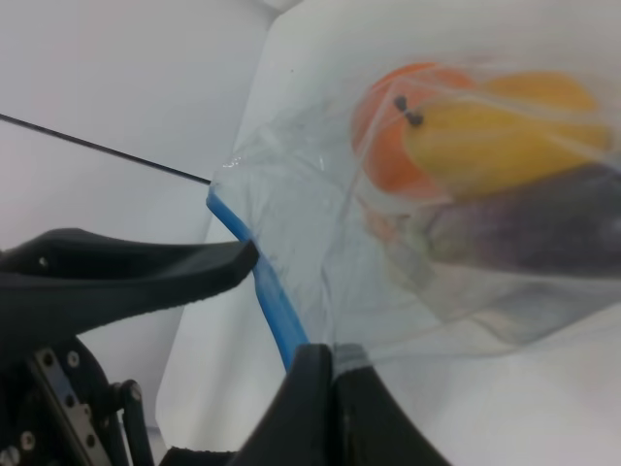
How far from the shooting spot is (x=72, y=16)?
672 mm

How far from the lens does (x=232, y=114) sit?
30.85 inches

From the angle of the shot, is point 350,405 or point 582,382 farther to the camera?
point 582,382

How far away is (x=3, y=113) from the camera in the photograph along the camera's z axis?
670 mm

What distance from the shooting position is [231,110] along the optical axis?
0.782 meters

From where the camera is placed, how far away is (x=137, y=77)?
2.364ft

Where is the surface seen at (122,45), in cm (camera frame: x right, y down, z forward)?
(-22.4, -22.3, 70.3)

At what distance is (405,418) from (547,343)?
19.3 centimetres

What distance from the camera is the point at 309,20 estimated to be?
2.119 feet

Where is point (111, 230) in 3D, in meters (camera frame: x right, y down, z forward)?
(-0.257, -0.004, 0.757)

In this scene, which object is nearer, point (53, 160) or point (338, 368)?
point (338, 368)

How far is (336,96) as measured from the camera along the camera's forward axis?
50.5 centimetres

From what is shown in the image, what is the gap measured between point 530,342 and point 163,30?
0.609 m

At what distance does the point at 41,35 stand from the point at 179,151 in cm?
20.2

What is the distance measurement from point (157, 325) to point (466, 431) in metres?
0.602

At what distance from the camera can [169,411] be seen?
0.750 metres
